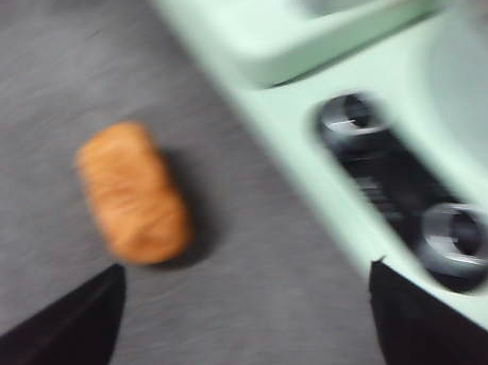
Compared with the fingertips, the orange-brown potato at (135, 203) sits off to the side by 0.067 m left.
Along where the gripper points, the separation between its tips and the orange-brown potato at (135, 203) is 0.154 m.
